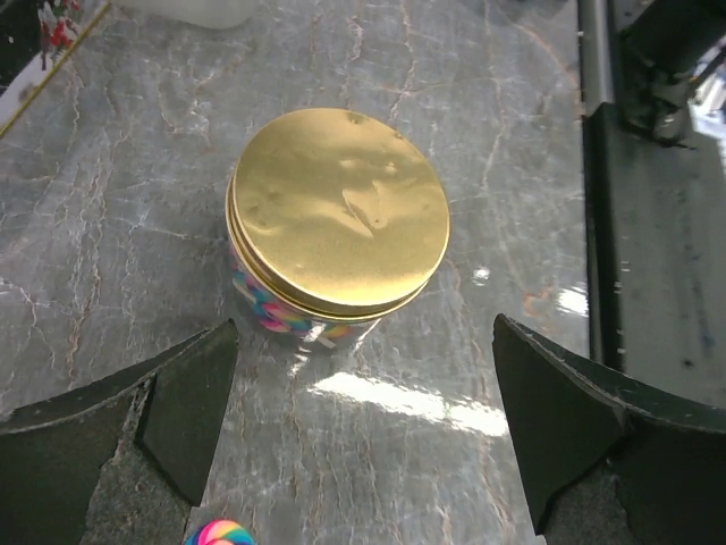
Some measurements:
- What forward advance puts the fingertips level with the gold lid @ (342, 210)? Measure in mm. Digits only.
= 37
